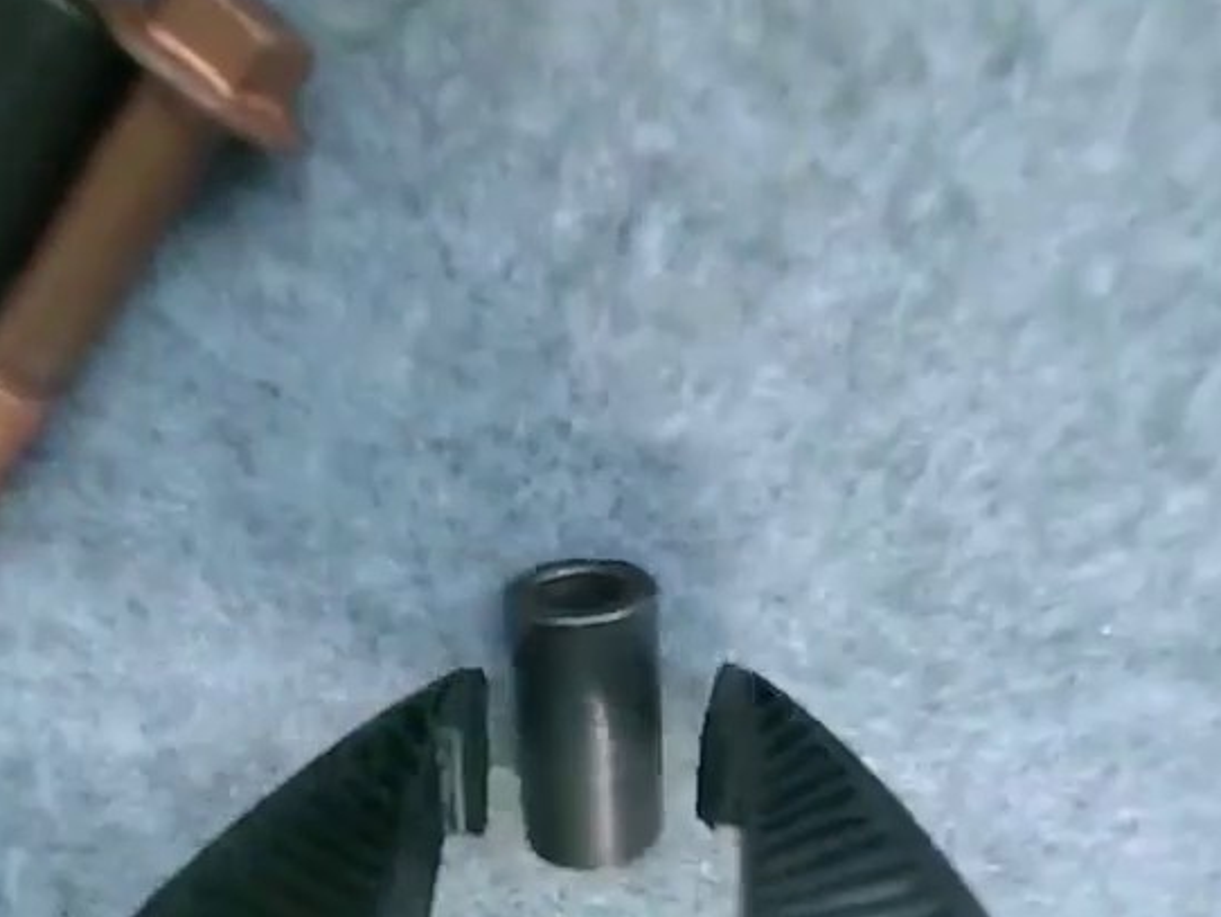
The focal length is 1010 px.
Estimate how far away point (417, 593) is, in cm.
12.9
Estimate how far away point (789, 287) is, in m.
0.115
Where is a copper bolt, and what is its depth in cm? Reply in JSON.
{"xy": [113, 197], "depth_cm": 10.0}
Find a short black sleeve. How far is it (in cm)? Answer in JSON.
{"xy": [589, 650], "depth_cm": 11.1}
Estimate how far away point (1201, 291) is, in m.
0.114
